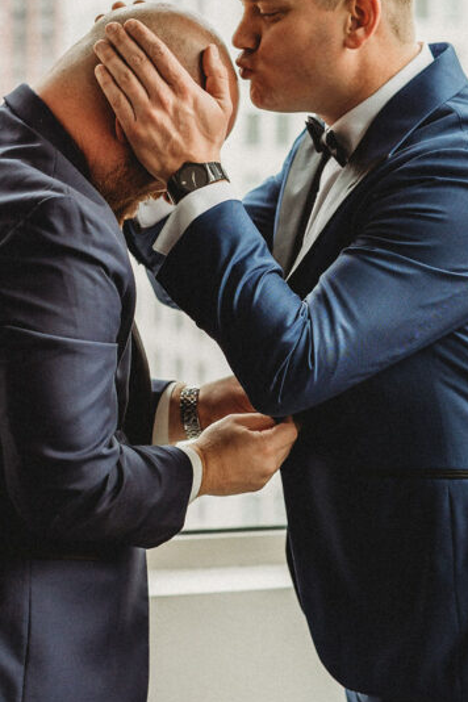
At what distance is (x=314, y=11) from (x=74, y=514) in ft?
2.34

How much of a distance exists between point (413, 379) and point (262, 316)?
23 cm

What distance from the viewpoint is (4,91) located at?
2046 mm

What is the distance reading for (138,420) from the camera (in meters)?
1.69

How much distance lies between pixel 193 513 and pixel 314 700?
15.0 inches

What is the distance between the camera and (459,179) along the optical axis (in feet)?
4.71

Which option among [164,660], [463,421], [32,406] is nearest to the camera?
[32,406]

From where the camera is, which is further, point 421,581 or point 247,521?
point 247,521

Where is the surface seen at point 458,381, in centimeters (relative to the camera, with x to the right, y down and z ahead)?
(27, 4, 149)

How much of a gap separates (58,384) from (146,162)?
0.31 metres

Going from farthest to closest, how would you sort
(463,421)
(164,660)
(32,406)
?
1. (164,660)
2. (463,421)
3. (32,406)

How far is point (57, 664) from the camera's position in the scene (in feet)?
4.43

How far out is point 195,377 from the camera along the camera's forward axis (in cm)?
217

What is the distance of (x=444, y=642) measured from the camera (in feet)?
4.91

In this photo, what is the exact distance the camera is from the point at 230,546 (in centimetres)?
217

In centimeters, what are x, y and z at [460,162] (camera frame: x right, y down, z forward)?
(27, -22, 144)

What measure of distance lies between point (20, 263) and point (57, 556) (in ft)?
1.12

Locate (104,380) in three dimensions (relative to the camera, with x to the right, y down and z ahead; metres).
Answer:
(-0.13, 0.03, 1.26)

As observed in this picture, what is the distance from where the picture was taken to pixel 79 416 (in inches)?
48.5

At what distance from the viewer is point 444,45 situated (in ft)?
5.23

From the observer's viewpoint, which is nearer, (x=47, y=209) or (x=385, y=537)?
(x=47, y=209)

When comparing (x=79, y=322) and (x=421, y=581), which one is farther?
(x=421, y=581)

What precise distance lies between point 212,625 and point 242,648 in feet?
0.22
